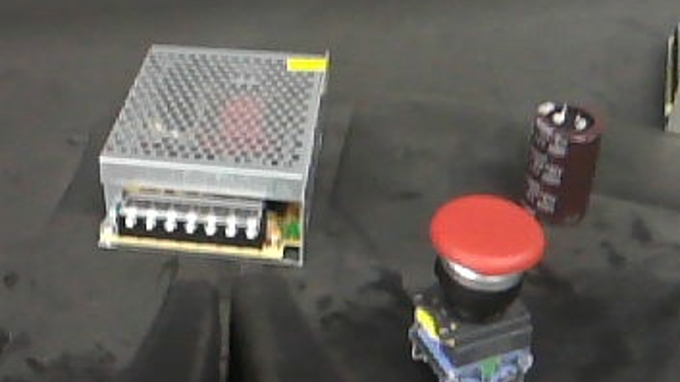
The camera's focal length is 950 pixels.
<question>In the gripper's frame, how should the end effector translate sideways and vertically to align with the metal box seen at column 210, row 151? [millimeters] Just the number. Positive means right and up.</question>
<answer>[-2, -112]</answer>
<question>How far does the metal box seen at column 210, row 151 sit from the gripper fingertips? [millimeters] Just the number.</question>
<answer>322</answer>
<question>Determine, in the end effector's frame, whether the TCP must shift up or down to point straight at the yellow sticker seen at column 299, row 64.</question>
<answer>down</answer>
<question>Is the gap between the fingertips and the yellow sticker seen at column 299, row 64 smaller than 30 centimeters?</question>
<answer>Nope</answer>
